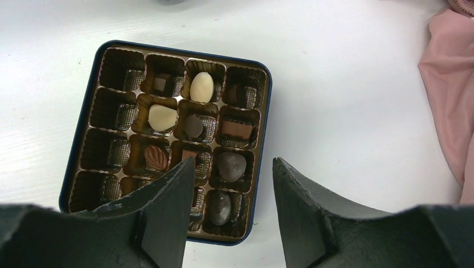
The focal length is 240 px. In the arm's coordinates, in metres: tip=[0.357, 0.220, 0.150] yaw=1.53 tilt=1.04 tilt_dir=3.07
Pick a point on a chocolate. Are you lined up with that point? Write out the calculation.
Chocolate: pixel (231, 161)
Where the gripper would land if lowered straight down: (228, 166)
Error right in the image: about 0.003 m
Error up in the image: about 0.005 m
Image right, in the arm's axes = (cos(yaw), sin(yaw)) = (cos(1.53), sin(1.53)) = (0.041, 0.999)
Image up, in the arm's axes = (-sin(yaw), cos(yaw)) = (-0.999, 0.041)
Move = error right * image right + error up * image up = 0.003 * (0.041, 0.999) + 0.005 * (-0.999, 0.041) = (-0.005, 0.003) m
Target = tip + move = (0.357, 0.220) + (-0.005, 0.003) = (0.352, 0.223) m
Distance to move = sqrt((-0.005)^2 + 0.003^2) = 0.006 m
Lined up (within 0.02 m)? 0.006 < 0.02, so yes
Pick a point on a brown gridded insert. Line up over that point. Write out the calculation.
Brown gridded insert: pixel (145, 76)
Where the gripper would land if lowered straight down: (228, 166)
Error right in the image: about -0.089 m
Error up in the image: about 0.093 m
Image right, in the arm's axes = (cos(yaw), sin(yaw)) = (cos(1.53), sin(1.53)) = (0.041, 0.999)
Image up, in the arm's axes = (-sin(yaw), cos(yaw)) = (-0.999, 0.041)
Move = error right * image right + error up * image up = -0.089 * (0.041, 0.999) + 0.093 * (-0.999, 0.041) = (-0.097, -0.085) m
Target = tip + move = (0.357, 0.220) + (-0.097, -0.085) = (0.260, 0.135) m
Distance to move = sqrt((-0.097)^2 + (-0.085)^2) = 0.129 m
Lined up before the move (within 0.02 m)? 0.129 >= 0.02, so no
